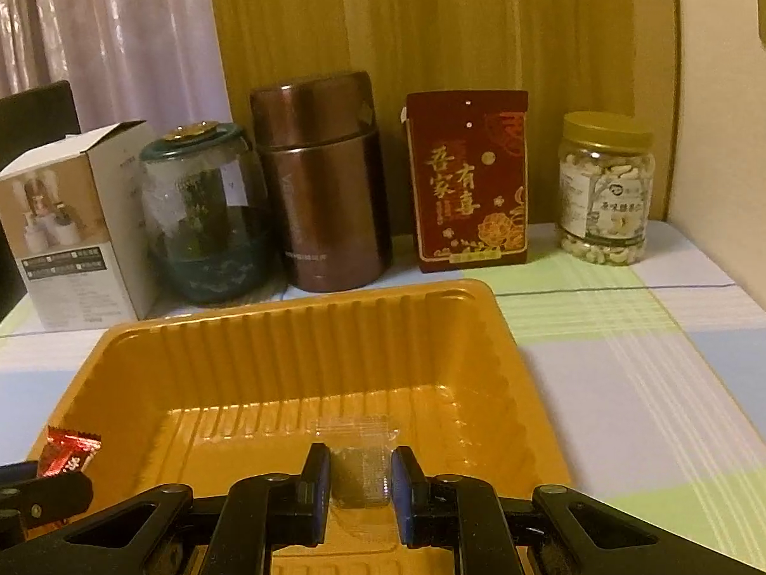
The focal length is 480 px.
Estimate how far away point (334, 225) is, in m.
0.41
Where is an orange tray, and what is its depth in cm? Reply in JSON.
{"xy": [219, 398], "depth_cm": 32.8}
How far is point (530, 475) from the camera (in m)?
0.18
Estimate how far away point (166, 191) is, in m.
0.38
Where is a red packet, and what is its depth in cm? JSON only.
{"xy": [465, 137], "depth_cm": 36.7}
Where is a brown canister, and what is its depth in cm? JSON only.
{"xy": [317, 134], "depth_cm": 36.5}
